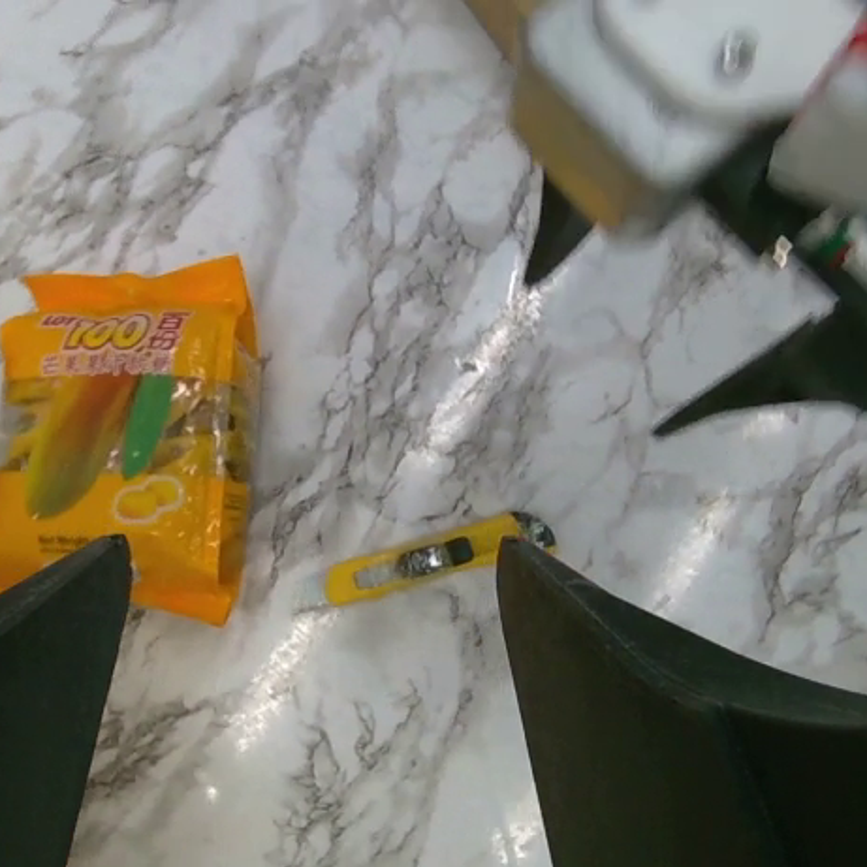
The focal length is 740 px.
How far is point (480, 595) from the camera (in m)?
0.409
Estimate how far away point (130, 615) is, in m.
0.422
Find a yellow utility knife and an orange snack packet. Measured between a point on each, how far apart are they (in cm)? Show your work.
Yellow utility knife: pixel (363, 578), depth ≈ 40.9 cm
Orange snack packet: pixel (134, 375), depth ≈ 37.1 cm
Difference across the image ≈ 15.9 cm
Depth difference = 40.9 − 37.1 = 3.8 cm
Straight-line distance = √(difference across the image² + depth difference²) = √(15.9² + 3.8²) = 16.3 cm
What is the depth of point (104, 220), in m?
0.471
